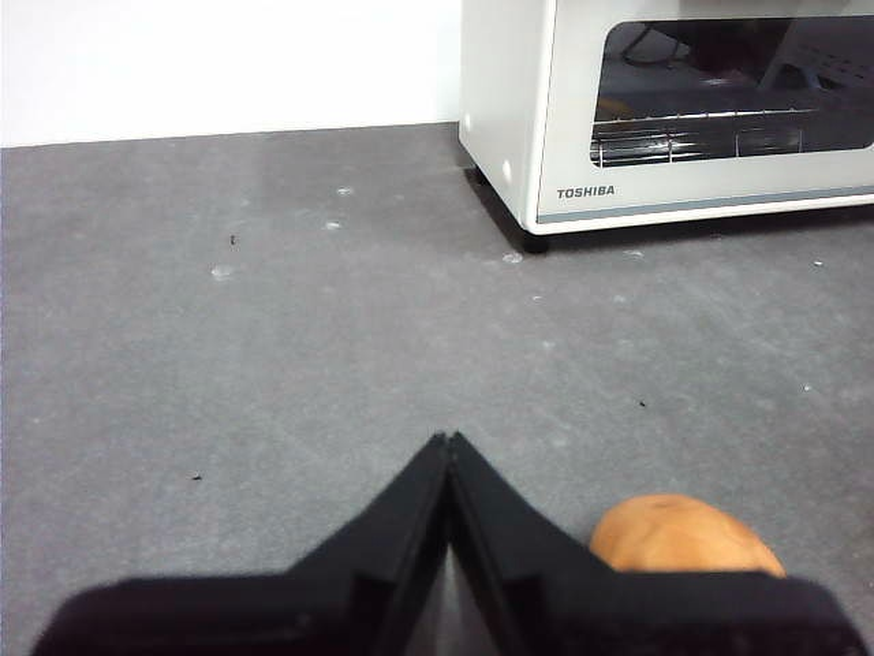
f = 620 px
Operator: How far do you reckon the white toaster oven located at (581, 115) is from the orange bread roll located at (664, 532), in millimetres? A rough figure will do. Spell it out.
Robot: Two hundred eighty millimetres.
